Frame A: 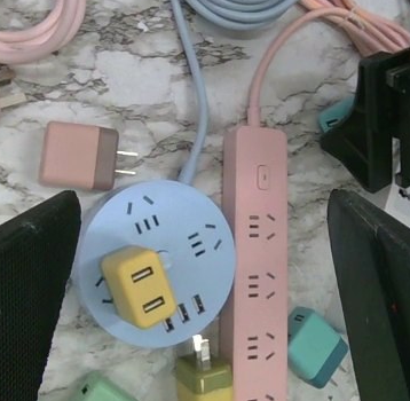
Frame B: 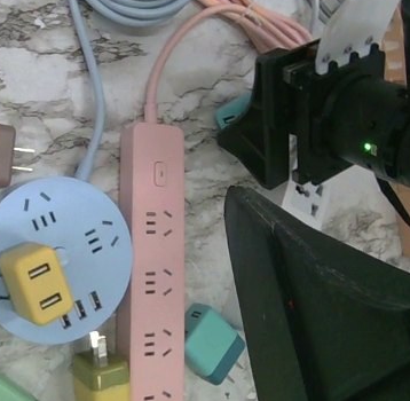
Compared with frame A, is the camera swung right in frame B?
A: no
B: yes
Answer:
B
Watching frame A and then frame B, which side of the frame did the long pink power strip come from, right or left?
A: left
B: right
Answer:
B
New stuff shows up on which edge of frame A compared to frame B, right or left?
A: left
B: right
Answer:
A
